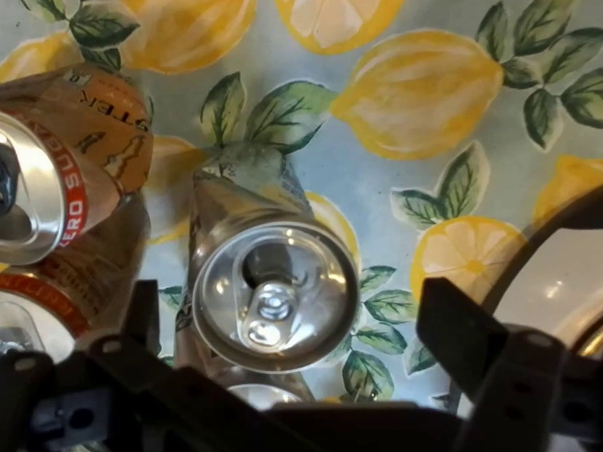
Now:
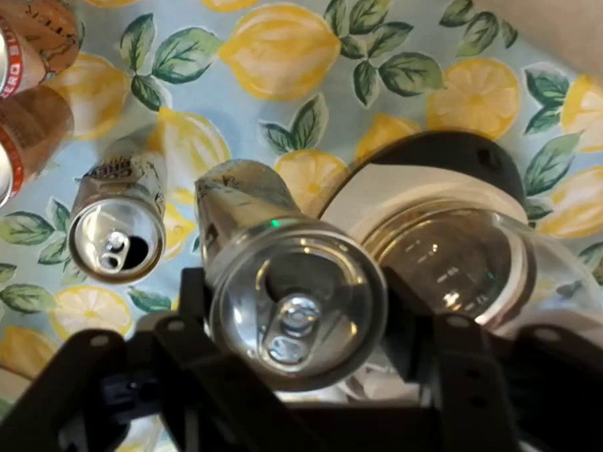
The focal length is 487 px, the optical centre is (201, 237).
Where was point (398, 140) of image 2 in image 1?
[595, 189]
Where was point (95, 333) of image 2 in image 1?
on the gripper
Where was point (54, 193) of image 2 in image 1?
hidden
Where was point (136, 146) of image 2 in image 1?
hidden
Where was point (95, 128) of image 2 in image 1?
[177, 225]
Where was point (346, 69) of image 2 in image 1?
[513, 104]
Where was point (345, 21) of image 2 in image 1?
[508, 39]
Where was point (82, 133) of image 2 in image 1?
[161, 234]
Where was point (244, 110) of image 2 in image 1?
[371, 177]
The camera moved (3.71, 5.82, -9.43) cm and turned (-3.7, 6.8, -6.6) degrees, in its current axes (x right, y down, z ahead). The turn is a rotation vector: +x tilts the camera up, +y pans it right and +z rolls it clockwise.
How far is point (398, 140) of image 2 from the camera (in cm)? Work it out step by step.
Match in image 1: (595, 189)
Lens distortion: small
Without the rotation = (595, 189) rotated by (3.7, -6.8, 6.6) degrees = (513, 201)
Disparity in x = 513 − 398 = 115 px
Pixels from centre = 513 − 201 = 312 px
Depth = (focal length × move right − pixels from centre × move ahead) / disparity = (487 × 3.71 − 312 × (-9.43)) / 115 = (1806.77 − (-2942.16)) / 115 = 4748.93 / 115 = 41.3 cm
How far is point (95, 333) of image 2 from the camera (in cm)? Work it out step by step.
Match in image 1: it moves with the camera, so can't triangulate
Depth ≈ 11.6 cm
